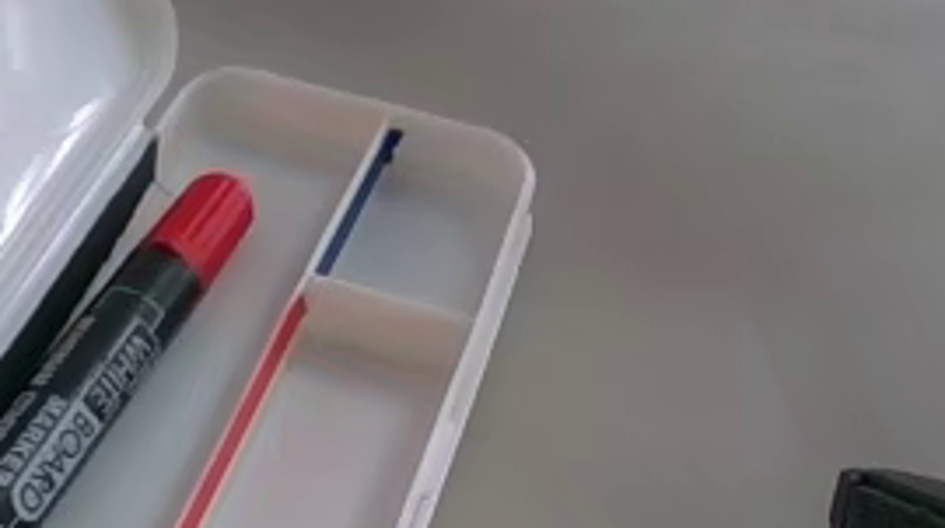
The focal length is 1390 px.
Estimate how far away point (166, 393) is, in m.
0.288
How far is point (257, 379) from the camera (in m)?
0.288
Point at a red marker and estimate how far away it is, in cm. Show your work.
Location: (103, 354)
Endpoints: (34, 378), (105, 429)
Size in the image = √((105 − 34)² + (429 − 378)²) = 87 px
Actual size ≈ 1.8 cm
Depth = focal length × actual size / size in the image = 1390 × 1.8 / 87 = 28.8 cm
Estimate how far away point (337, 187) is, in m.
0.328
